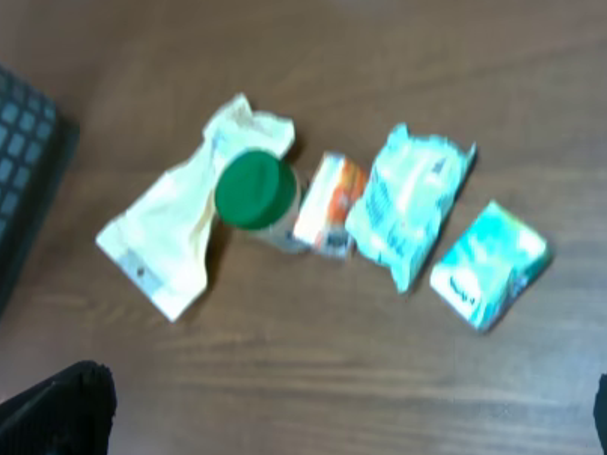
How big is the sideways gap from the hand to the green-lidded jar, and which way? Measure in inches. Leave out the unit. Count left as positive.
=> +3.3
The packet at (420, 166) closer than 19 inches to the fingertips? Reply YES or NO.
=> YES.
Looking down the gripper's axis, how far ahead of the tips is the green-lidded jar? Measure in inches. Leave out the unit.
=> 11.2
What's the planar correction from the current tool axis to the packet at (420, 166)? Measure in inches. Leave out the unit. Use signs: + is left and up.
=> (-1.7, -2.5)
